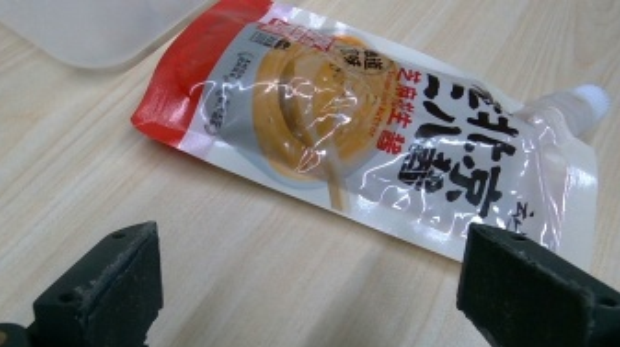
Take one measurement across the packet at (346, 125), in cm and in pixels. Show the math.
Actual span ≈ 16.2 cm
Edges: (155, 75), (595, 191)
Span in pixels = sqrt((595 - 155)^2 + (191 - 75)^2) = 455 px
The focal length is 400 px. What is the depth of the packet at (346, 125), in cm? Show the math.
Depth = focal length * actual span / span in pixels = 400 * 16.2 / 455 = 14.2 cm
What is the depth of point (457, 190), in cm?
13.5
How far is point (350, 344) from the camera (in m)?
0.123
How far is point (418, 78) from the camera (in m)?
0.153
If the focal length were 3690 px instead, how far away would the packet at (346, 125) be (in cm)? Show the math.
Depth = focal length * actual span / span in pixels = 3690 * 16.2 / 455 = 131.4 cm
